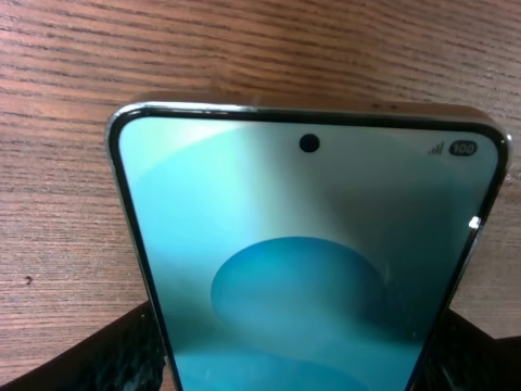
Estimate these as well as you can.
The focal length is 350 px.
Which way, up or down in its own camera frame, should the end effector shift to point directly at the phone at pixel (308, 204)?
Up.
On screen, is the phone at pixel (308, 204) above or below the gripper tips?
Above.
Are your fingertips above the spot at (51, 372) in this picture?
Yes.
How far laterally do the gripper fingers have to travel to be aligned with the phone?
Right: 3 mm.
